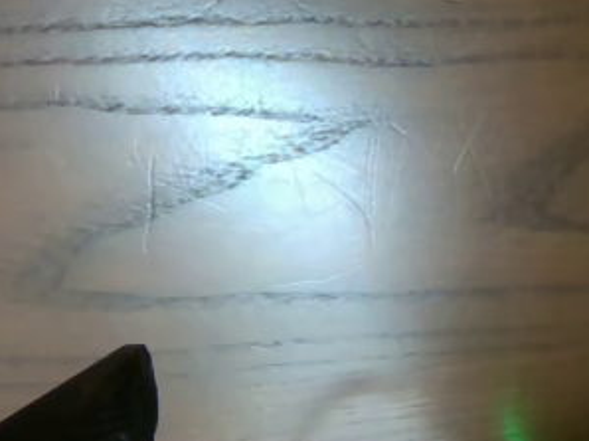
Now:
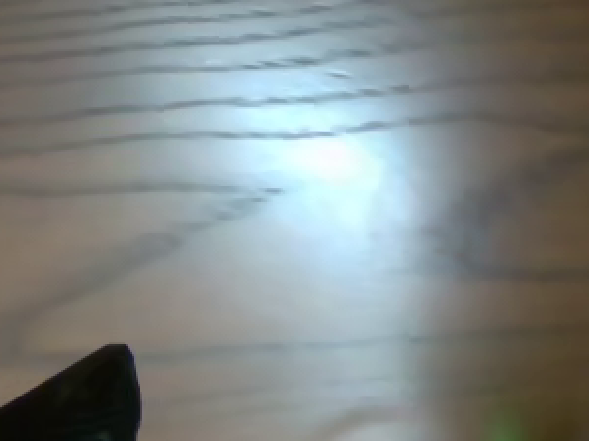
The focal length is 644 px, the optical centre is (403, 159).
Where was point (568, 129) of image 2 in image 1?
out of view
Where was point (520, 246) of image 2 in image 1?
out of view
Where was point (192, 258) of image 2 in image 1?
[256, 193]
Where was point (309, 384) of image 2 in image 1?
[352, 339]
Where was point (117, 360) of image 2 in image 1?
on the gripper
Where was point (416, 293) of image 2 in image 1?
[481, 243]
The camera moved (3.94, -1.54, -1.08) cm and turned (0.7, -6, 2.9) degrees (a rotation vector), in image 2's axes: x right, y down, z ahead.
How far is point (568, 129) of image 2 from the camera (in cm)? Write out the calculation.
Same point in image 1: out of view, so can't triangulate
Depth by eye ≈ 16.6 cm
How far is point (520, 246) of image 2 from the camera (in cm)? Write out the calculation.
Same point in image 1: out of view, so can't triangulate
Depth by eye ≈ 18.6 cm
